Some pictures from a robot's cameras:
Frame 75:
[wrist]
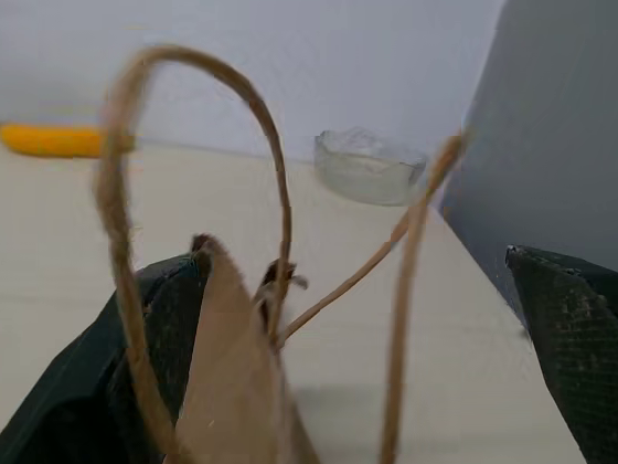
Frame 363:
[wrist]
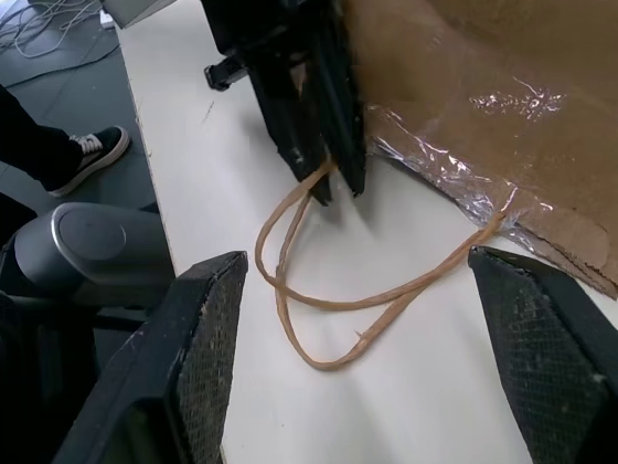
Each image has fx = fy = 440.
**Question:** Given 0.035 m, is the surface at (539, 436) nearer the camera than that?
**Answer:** No

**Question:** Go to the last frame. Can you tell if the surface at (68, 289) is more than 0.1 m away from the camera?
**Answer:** Yes

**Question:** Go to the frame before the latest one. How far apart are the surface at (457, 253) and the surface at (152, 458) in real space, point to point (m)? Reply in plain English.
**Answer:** It's about 0.499 m.

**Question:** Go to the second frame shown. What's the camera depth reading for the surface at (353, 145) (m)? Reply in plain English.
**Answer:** That's 0.179 m.

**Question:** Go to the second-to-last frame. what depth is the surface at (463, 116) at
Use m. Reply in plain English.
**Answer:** Approximately 0.733 m.

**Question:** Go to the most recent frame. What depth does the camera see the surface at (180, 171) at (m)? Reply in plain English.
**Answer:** I'd estimate 0.251 m.

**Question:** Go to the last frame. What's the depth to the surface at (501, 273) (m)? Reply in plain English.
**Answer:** It's 0.087 m away.

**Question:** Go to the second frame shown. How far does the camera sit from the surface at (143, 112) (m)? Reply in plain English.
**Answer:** 0.280 m, roughly.

